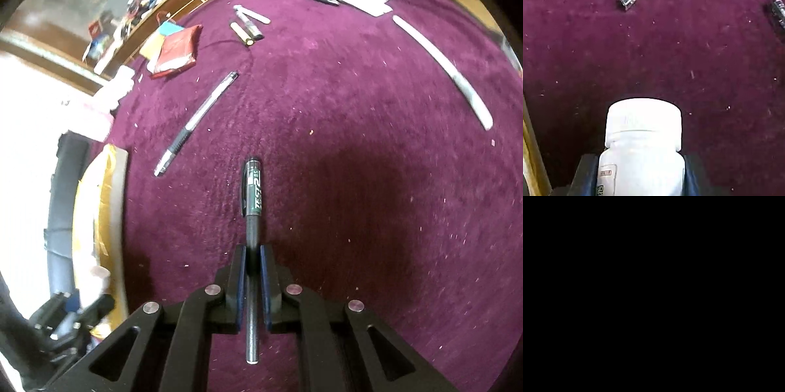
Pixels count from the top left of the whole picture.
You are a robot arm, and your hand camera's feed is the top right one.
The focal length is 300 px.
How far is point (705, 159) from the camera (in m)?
0.180
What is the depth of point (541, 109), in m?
0.192
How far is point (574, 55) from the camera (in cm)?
21.1
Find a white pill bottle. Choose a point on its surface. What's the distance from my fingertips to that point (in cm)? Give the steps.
Where the fingertips would meet: pixel (636, 164), depth ≈ 13.1 cm
White pill bottle: pixel (641, 176), depth ≈ 9.5 cm
Forward = object depth − fingertip depth = 9.5 − 13.1 = -3.6 cm
Right of the fingertips ≈ 0.2 cm
Down from the fingertips ≈ -0.5 cm
Total distance = √(forward² + right² + down²) = √((-3.6)² + 0.2² + (-0.5)²) = 3.6 cm
